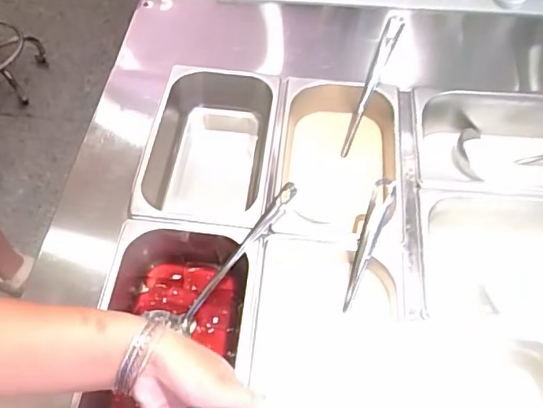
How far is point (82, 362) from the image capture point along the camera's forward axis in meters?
0.386

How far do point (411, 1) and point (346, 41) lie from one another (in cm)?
10.5

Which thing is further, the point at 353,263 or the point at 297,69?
the point at 297,69

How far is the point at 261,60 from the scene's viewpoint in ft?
2.518

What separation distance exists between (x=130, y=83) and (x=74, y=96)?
1044 mm

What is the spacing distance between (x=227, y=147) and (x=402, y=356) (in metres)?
0.369

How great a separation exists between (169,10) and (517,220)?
0.583 metres

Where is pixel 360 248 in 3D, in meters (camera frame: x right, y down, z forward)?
(0.097, 0.048, 0.589)

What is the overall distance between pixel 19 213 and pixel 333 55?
1.151 metres

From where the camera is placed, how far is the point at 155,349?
16.06 inches

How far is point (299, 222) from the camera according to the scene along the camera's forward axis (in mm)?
646

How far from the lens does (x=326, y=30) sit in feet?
2.555

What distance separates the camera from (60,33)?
1.873 m

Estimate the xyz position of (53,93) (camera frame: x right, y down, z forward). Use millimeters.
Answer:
(-690, -350, 1720)

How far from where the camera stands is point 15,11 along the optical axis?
191.9 centimetres

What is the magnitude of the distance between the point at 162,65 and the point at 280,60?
0.540ft

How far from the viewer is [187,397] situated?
1.331ft

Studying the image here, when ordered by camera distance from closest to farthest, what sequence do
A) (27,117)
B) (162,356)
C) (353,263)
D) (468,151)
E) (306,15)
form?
(162,356) < (353,263) < (468,151) < (306,15) < (27,117)

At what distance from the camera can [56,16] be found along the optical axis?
6.260 ft

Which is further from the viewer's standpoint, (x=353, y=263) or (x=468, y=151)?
(x=468, y=151)

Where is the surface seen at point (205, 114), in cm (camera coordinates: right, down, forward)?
(-9.5, -13.0, 78.4)

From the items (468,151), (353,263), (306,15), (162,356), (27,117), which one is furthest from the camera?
(27,117)

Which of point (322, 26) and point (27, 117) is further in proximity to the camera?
point (27, 117)
